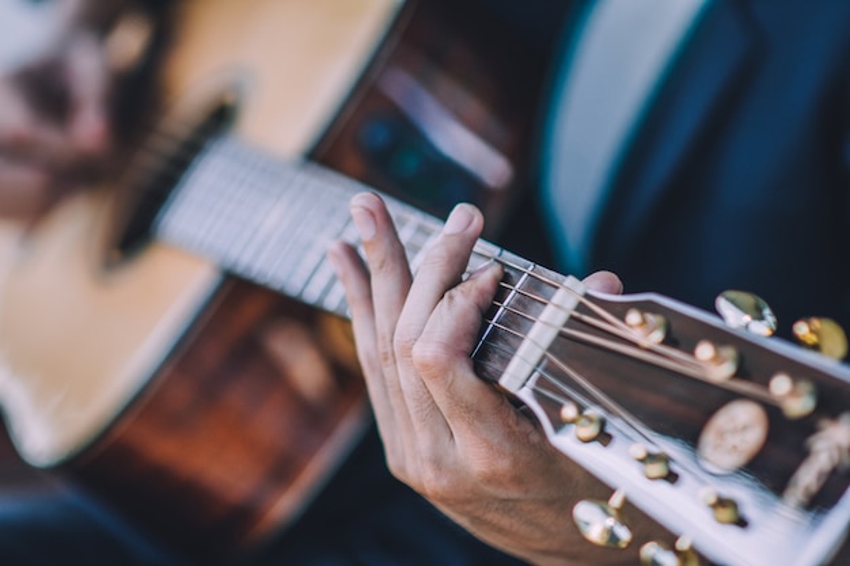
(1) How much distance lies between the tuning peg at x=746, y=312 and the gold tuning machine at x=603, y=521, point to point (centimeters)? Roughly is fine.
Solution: Close to 8 centimeters.
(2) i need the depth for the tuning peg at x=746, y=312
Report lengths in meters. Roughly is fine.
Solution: Its depth is about 0.41 meters.
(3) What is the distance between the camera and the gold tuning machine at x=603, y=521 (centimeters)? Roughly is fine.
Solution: 43 centimeters.
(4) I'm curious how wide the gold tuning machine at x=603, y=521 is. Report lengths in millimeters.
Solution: I'd say 19 millimeters.
